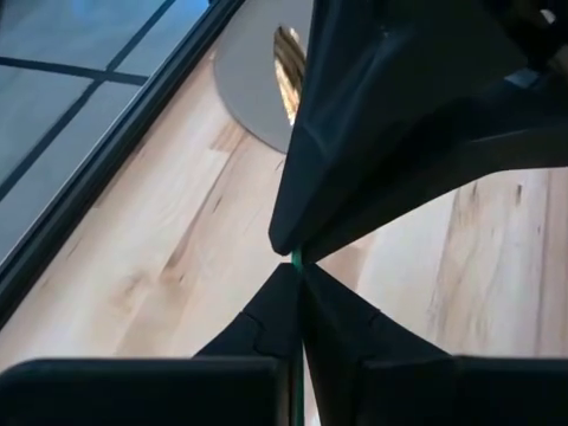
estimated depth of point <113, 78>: 1.95 m.
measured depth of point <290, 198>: 0.10 m.
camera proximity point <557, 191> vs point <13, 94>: Point <557, 191>.
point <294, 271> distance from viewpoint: 0.10 m.
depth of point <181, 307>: 0.25 m.
